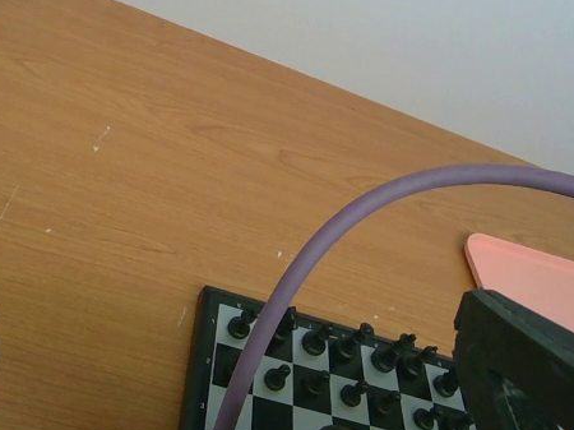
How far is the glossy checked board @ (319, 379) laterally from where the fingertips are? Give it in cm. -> My estimate is 7.1cm right.
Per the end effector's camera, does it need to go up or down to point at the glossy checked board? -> The answer is down.
